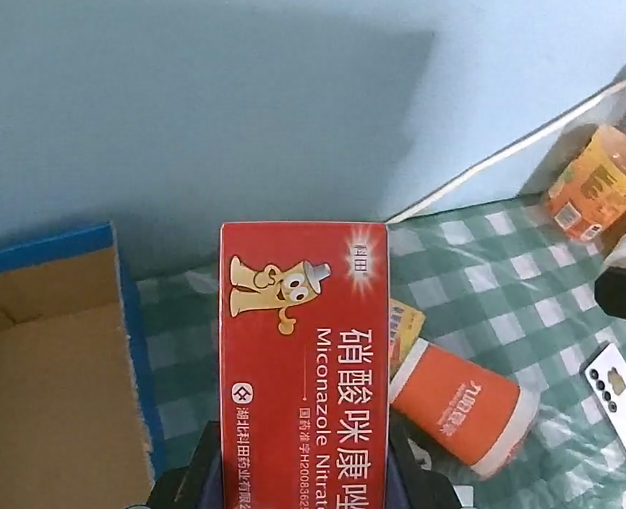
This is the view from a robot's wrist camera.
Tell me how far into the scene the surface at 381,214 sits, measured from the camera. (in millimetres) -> ~431mm.
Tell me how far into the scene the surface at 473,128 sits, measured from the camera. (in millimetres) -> ~356mm.
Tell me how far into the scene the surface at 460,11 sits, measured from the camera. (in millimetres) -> ~242mm.
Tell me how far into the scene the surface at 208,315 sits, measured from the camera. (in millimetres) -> ~364mm.
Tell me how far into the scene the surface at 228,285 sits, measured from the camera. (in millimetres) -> ~107mm.
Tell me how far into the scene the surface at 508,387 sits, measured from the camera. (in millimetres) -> ~297mm.
